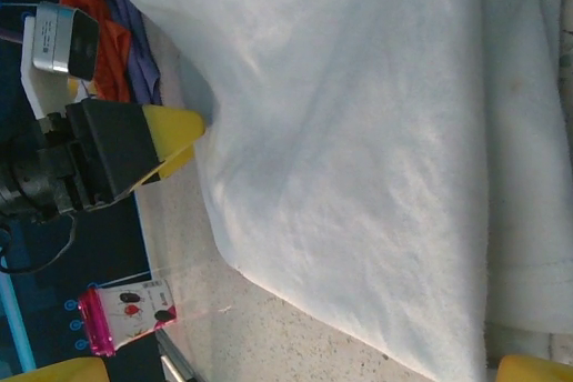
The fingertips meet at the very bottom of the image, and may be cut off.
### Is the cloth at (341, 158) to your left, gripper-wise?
No.

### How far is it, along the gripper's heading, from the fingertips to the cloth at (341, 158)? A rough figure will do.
~4 in.

